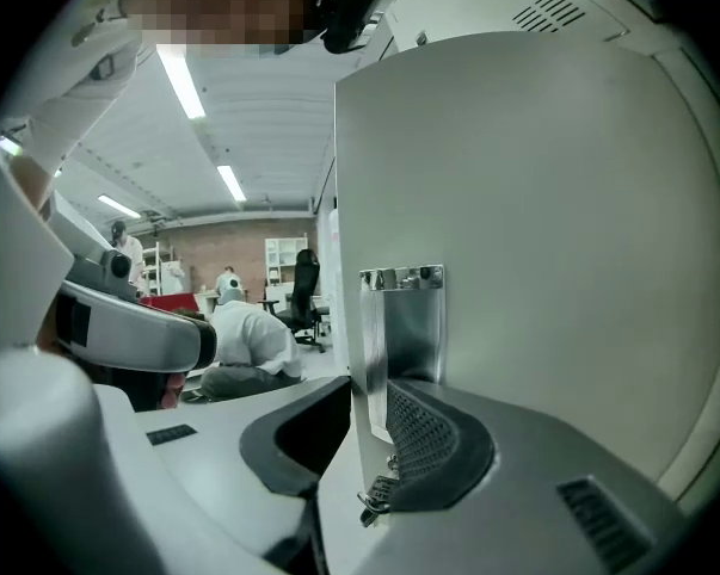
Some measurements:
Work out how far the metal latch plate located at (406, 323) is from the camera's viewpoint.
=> 9.3 cm
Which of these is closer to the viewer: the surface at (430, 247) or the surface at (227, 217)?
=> the surface at (430, 247)
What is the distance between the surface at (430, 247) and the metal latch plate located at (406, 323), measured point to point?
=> 4.2 cm
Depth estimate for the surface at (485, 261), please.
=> 7.0 cm
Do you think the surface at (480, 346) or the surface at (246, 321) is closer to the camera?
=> the surface at (480, 346)
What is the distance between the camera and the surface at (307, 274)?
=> 179.1 cm
